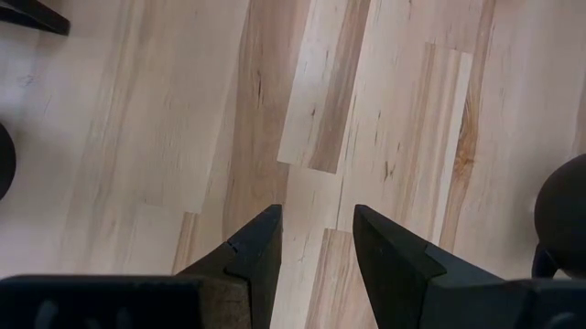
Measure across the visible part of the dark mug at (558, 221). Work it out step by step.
Actual size ~ 6.9 cm
Edges: (558, 168), (558, 269)
Size in pixels = 269 - 168 = 101 px
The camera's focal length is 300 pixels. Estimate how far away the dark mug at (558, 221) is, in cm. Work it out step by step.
Distance = focal length * actual size / size in pixels = 300 * 6.9 / 101 = 20.5 cm
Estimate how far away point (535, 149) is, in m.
0.23
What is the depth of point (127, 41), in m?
0.21
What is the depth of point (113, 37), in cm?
20.7
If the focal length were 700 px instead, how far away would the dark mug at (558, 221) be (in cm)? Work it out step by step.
Distance = focal length * actual size / size in pixels = 700 * 6.9 / 101 = 47.8 cm
